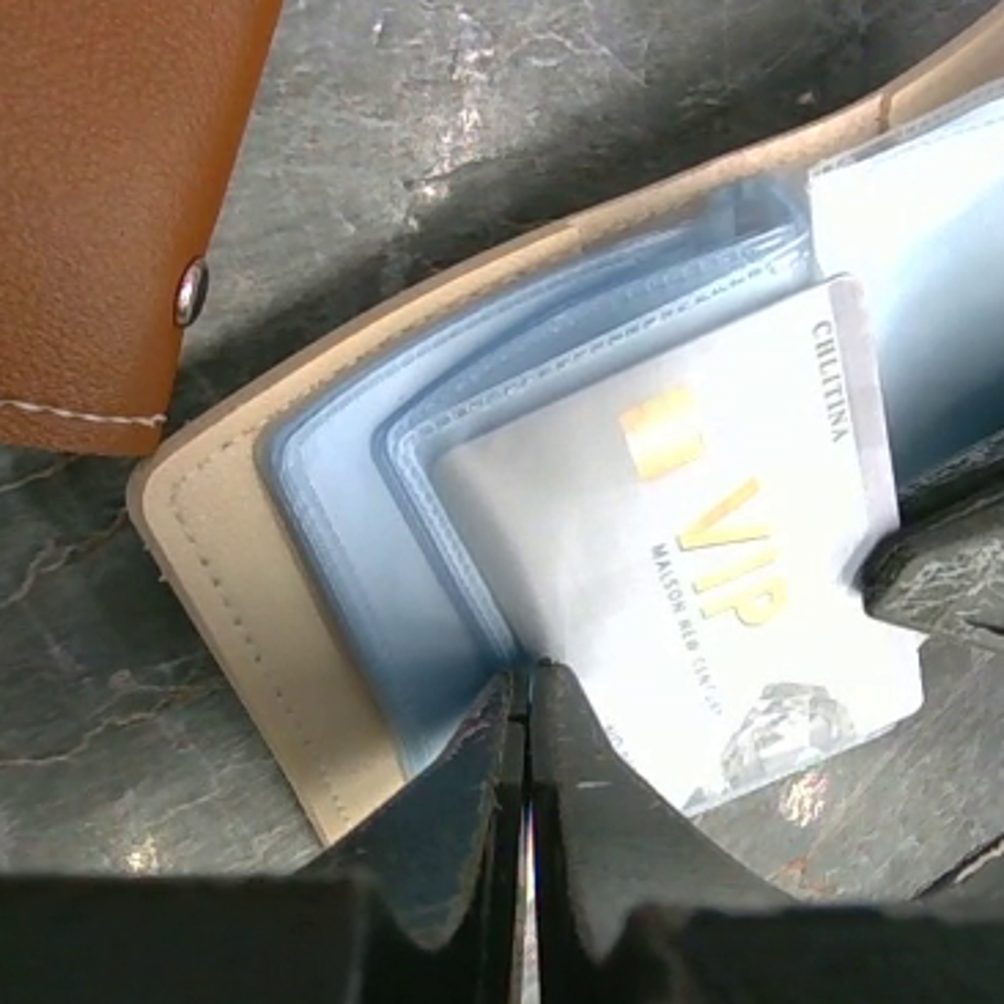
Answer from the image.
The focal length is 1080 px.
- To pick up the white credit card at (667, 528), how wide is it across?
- 54 millimeters or so.
